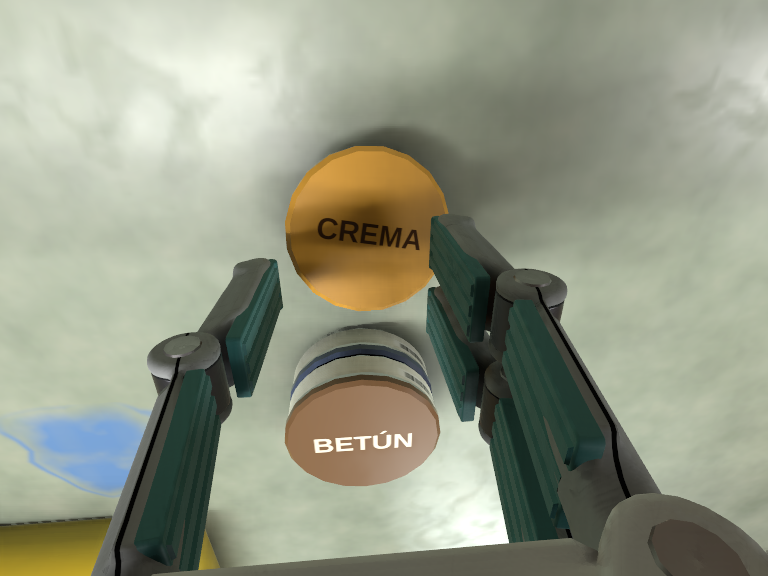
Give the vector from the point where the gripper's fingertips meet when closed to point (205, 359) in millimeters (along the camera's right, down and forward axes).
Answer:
(-29, 10, -40)

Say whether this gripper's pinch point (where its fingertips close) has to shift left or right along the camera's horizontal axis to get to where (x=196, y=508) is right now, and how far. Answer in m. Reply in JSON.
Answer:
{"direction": "left", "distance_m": 0.022}

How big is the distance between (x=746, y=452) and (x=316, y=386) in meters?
0.318

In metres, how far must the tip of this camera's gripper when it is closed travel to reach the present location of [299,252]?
0.036

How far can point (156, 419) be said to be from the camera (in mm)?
78

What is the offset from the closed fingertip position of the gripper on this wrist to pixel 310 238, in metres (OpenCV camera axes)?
(-0.018, -0.023, 0.021)

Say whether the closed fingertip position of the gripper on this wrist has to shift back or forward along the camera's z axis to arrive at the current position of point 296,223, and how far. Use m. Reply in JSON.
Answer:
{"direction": "forward", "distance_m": 0.018}

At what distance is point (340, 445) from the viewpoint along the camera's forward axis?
199 mm

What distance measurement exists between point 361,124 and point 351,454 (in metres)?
0.150

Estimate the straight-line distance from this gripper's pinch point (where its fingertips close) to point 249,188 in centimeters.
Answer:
8.0

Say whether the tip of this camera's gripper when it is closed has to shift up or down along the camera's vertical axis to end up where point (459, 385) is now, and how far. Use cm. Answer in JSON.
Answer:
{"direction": "down", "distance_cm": 2.1}

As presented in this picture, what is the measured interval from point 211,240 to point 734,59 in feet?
0.736

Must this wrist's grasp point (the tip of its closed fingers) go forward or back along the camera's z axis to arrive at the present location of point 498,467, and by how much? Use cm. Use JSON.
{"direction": "back", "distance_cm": 3.4}

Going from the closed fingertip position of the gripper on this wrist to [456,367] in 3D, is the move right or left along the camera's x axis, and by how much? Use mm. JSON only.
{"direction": "right", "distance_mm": 28}

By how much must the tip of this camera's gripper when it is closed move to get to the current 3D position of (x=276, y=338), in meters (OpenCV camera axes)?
(-0.047, 0.021, 0.086)

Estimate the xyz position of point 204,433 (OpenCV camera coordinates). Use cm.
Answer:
(-3.5, 2.8, 8.1)

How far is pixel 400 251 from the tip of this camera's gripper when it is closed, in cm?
3.7

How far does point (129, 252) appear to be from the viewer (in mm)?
186

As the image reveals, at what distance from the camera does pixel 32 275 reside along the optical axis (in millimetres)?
187

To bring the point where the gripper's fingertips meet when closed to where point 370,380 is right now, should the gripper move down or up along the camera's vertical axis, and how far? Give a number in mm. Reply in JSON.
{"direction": "down", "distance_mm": 35}
